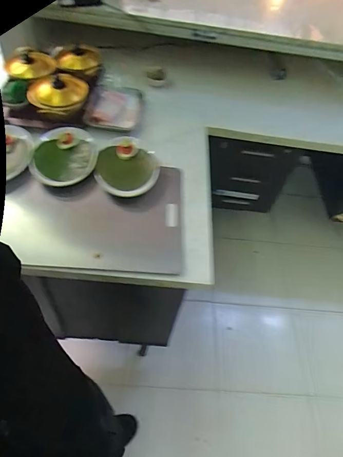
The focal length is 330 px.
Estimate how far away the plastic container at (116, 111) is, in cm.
121.2
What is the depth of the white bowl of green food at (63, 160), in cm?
102.4
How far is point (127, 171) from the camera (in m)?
1.023
